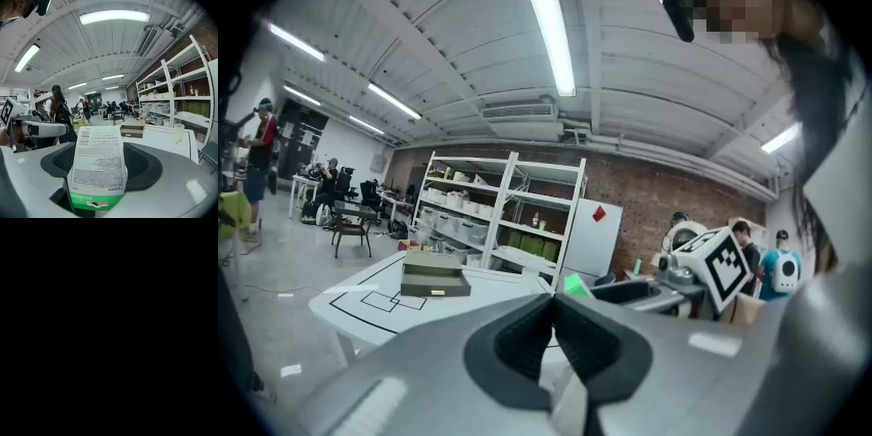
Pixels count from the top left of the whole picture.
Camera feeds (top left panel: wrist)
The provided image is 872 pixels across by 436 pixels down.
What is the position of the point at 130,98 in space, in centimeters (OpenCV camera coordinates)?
(183.7, -86.3, 554.1)

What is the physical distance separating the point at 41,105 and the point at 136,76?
8.39 meters

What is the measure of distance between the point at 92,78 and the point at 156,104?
3568 millimetres

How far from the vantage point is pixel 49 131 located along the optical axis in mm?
91

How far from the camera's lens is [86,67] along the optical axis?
8.177 feet

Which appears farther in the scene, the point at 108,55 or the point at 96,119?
the point at 96,119

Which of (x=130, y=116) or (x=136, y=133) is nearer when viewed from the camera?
(x=136, y=133)

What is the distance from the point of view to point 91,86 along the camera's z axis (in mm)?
4860

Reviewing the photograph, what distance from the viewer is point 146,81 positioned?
2743mm

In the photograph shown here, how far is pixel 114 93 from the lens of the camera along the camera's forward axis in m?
5.47

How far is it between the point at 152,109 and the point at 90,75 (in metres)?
3.40

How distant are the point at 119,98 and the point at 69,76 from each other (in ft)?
13.41

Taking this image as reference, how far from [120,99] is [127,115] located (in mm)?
1624

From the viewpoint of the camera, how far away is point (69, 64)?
194.5 centimetres

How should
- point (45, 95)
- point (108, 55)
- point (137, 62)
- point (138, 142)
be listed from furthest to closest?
1. point (45, 95)
2. point (137, 62)
3. point (108, 55)
4. point (138, 142)

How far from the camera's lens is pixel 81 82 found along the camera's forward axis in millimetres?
3982

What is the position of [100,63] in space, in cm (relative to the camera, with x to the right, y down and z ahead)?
(-30.5, -197.4, 245.7)

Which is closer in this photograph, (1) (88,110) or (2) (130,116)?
(1) (88,110)

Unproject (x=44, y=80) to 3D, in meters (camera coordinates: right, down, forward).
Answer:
(-3.095, -1.470, 2.072)

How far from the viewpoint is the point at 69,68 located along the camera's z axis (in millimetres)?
2064

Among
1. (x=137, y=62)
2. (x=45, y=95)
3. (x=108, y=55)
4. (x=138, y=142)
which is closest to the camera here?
(x=138, y=142)

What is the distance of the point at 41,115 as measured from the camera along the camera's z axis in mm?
4142

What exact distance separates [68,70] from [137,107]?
183.19 inches
